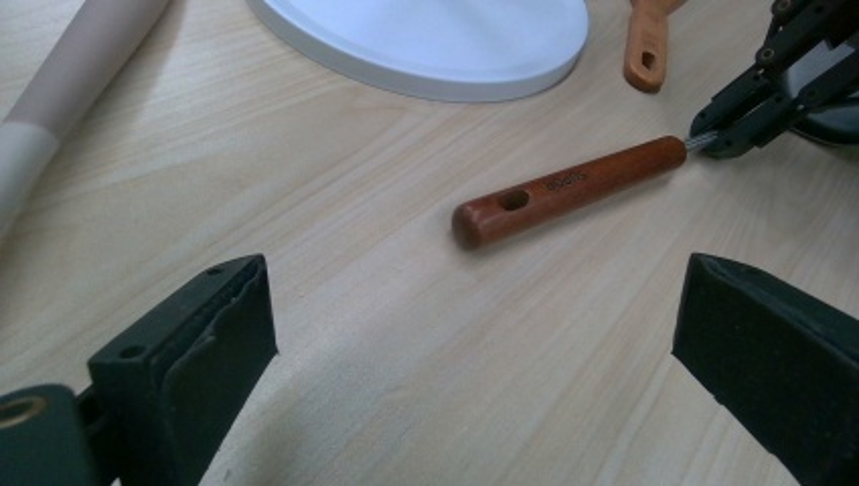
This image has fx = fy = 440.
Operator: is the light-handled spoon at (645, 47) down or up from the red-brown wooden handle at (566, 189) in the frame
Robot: up
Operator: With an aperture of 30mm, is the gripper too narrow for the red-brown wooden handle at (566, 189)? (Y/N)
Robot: N.
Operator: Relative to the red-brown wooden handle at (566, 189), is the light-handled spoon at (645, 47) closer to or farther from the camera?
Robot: farther
